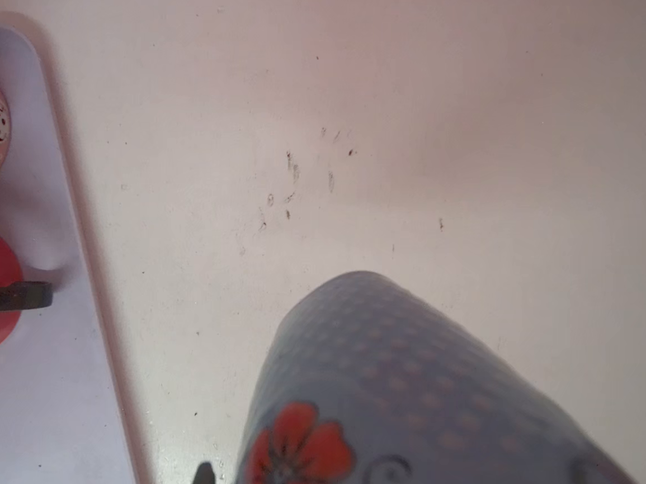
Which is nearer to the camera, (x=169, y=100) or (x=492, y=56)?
(x=169, y=100)

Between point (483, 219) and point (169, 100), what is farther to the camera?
point (483, 219)

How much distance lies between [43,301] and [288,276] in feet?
0.510

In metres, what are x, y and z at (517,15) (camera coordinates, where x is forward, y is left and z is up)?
(0.279, -0.113, 0.129)

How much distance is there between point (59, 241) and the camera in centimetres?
22.2

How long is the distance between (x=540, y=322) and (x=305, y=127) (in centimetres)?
18.7

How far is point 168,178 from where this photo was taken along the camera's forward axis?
23.9cm

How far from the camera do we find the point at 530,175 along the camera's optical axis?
0.276 metres

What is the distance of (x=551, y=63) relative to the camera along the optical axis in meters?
0.281

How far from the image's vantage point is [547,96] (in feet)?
0.918

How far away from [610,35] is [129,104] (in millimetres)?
301

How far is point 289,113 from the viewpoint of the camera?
0.254 meters

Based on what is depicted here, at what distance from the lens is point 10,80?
220 mm

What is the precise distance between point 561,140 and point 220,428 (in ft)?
0.901

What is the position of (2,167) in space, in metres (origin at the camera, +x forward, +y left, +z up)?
(0.217, 0.220, 0.050)

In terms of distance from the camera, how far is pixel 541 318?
273 mm

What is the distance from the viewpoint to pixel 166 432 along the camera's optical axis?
23.1cm

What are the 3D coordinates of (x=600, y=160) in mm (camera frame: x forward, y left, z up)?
(283, -161, 44)

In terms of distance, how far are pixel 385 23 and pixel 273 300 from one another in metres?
0.181

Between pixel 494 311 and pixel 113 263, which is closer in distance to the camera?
pixel 113 263
